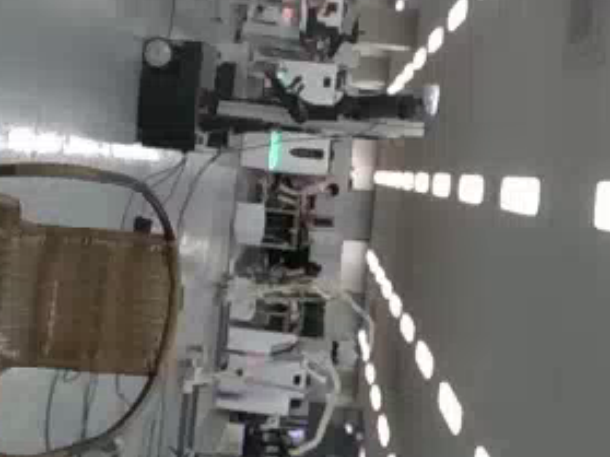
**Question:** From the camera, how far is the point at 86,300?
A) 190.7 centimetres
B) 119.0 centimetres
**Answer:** A) 190.7 centimetres

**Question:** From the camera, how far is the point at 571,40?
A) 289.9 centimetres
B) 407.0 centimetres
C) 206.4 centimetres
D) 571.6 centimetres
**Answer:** D) 571.6 centimetres

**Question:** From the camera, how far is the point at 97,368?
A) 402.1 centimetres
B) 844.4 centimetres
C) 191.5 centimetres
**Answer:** C) 191.5 centimetres

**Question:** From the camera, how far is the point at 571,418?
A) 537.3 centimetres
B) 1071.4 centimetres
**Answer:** A) 537.3 centimetres

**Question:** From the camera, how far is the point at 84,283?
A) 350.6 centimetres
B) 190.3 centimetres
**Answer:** B) 190.3 centimetres

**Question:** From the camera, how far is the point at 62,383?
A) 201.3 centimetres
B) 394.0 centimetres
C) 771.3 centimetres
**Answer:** B) 394.0 centimetres

